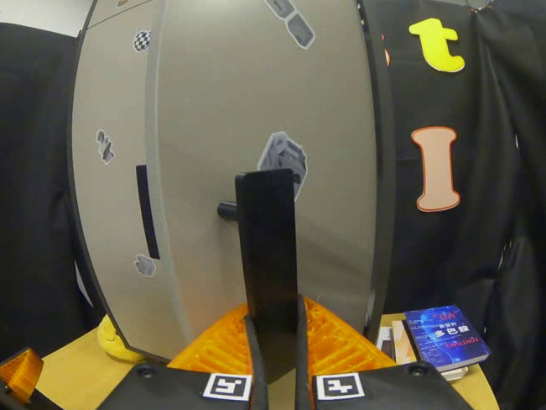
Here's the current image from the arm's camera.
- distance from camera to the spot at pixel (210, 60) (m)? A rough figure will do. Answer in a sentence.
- The camera sees the spot at pixel (210, 60) at a depth of 0.14 metres.
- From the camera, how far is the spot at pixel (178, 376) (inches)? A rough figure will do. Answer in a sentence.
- The estimated depth of the spot at pixel (178, 376) from the camera is 3 inches.
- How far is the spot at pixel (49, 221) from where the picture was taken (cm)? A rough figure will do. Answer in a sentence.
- The estimated depth of the spot at pixel (49, 221) from the camera is 51 centimetres.
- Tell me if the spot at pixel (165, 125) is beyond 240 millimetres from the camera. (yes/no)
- No.
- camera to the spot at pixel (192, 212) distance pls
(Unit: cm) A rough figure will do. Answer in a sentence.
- The spot at pixel (192, 212) sits 15 centimetres from the camera.
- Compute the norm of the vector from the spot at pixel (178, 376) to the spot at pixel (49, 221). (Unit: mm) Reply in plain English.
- Straight-line distance, the spot at pixel (178, 376) to the spot at pixel (49, 221): 689 millimetres.
